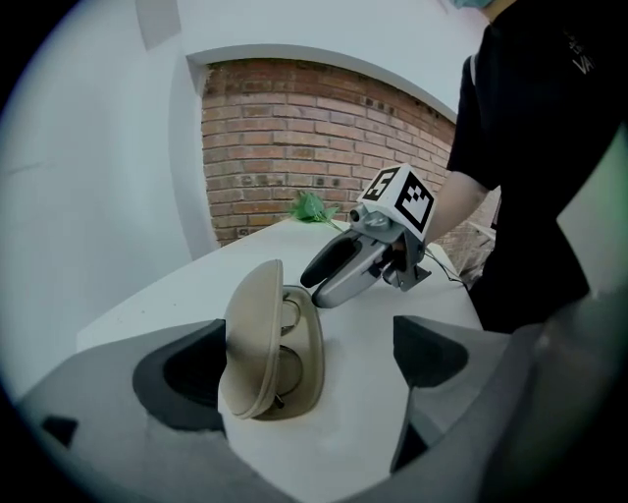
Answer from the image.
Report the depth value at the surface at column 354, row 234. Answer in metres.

0.211 m

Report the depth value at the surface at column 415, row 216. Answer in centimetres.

14.2 cm

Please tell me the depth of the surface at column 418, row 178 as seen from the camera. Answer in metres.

0.140 m

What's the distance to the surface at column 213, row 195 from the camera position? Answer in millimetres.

547 mm

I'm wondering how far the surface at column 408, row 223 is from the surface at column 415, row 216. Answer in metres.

0.014 m

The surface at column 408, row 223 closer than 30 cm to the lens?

Yep

